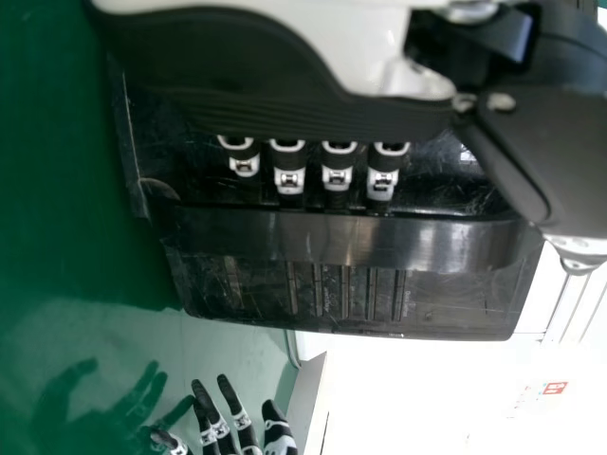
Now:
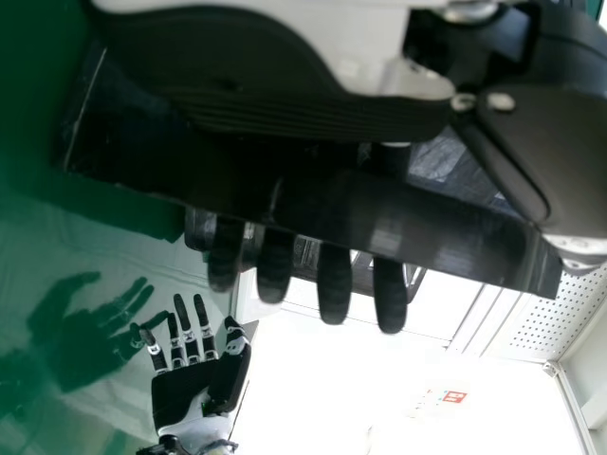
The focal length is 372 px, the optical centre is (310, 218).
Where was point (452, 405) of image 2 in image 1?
[554, 396]
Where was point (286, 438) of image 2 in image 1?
out of view
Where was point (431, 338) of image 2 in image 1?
[521, 334]
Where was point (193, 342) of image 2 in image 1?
[227, 437]
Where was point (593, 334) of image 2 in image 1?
out of view
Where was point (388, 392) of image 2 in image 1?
[481, 398]
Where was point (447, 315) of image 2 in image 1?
[536, 305]
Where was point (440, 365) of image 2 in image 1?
[535, 360]
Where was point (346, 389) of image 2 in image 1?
[435, 402]
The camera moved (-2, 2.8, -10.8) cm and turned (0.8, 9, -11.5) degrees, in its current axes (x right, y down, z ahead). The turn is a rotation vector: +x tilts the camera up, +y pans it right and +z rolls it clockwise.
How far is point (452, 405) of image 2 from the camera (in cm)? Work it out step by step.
Same point in image 1: (554, 396)
Lens distortion: too large to triangulate
Depth ≈ 87.4 cm
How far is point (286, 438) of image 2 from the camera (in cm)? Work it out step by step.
Same point in image 1: out of view, so can't triangulate
Depth ≈ 88.8 cm
